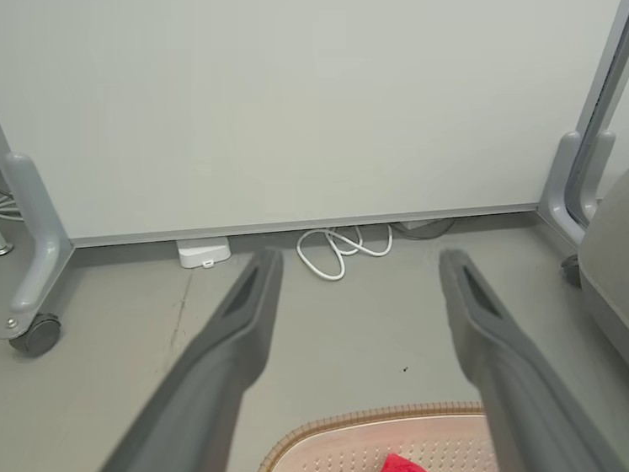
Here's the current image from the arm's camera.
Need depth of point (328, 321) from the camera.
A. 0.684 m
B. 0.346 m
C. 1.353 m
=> A
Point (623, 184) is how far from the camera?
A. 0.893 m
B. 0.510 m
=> B
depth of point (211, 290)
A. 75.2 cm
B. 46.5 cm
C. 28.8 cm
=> A
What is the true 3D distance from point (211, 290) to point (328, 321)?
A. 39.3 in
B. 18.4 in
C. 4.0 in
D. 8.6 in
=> D
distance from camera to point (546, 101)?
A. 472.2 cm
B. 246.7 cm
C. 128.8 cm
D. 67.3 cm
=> D
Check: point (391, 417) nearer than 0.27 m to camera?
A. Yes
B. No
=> B
